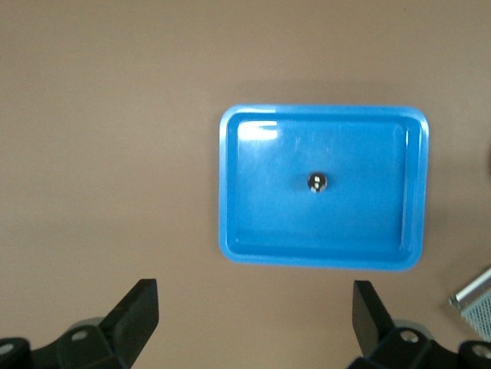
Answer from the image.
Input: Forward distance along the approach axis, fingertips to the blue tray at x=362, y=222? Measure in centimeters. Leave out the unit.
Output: 40.3
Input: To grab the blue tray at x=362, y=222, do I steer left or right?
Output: right
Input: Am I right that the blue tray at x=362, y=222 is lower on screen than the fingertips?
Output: no
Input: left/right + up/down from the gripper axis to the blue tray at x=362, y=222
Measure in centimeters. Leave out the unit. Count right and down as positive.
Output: 15.7, 5.9
